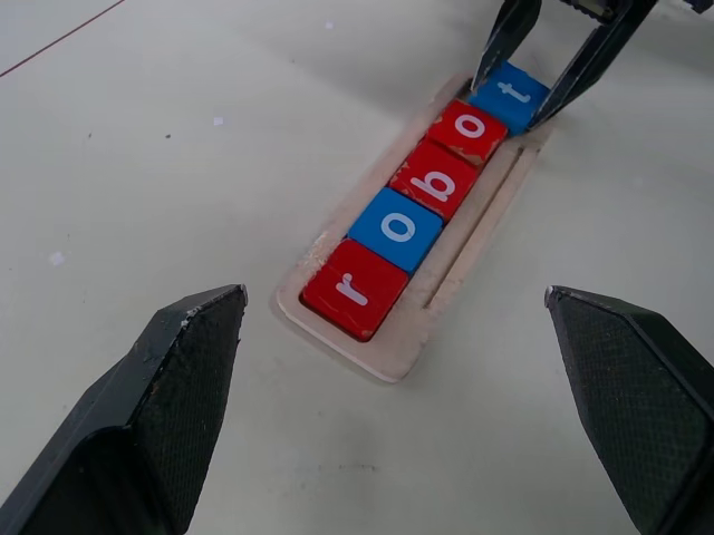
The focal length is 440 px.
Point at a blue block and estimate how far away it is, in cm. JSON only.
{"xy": [397, 229], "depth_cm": 18.6}
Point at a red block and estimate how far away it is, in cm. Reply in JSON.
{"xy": [355, 289], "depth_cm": 17.1}
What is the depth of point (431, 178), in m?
0.199
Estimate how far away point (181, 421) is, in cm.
6.8
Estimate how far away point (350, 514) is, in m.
0.145
